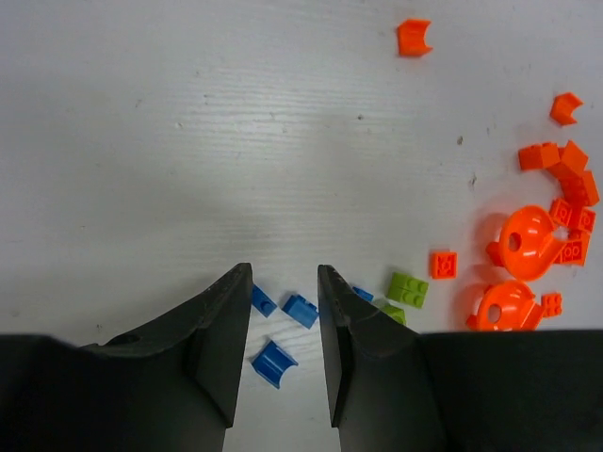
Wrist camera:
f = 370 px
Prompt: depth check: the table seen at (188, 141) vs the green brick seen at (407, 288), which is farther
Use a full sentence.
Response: Between the green brick seen at (407, 288) and the table seen at (188, 141), the one that lies farther from the camera is the green brick.

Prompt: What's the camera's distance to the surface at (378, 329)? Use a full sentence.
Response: Looking through the camera, the surface at (378, 329) is about 0.081 m away.

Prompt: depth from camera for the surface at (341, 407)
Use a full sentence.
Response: Measured from the camera, the surface at (341, 407) is 0.087 m away.

